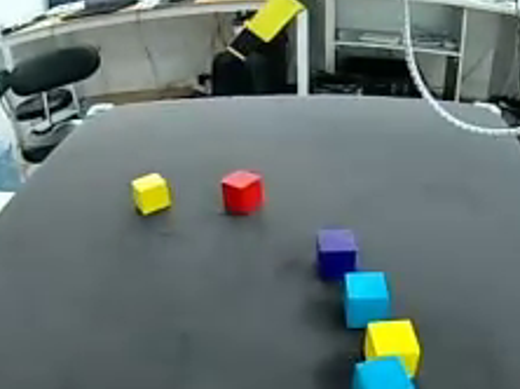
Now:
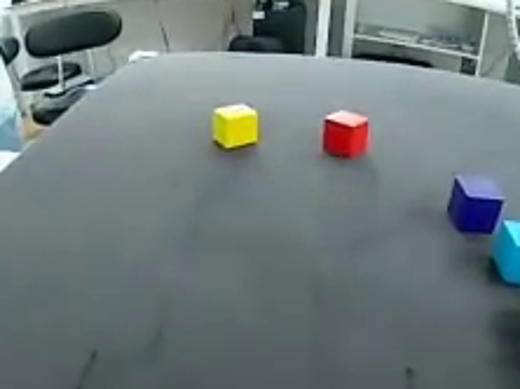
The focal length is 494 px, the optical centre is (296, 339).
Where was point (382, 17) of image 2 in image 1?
[363, 21]
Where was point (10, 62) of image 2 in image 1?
[3, 94]
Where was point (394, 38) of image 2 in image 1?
[377, 42]
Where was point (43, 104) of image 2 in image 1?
[30, 142]
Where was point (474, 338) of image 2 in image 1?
[301, 382]
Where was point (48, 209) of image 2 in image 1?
[3, 283]
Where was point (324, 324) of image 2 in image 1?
[181, 376]
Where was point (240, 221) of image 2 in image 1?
[139, 288]
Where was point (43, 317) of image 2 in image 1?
out of view
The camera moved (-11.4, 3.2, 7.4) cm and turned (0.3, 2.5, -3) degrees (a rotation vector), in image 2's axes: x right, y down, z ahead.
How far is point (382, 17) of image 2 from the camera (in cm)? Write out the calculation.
Match in image 1: (363, 21)
Lens distortion: too large to triangulate
Depth ~ 227.8 cm
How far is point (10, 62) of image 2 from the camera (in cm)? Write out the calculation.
Match in image 1: (3, 94)
Lens distortion: too large to triangulate
Depth ~ 176.8 cm
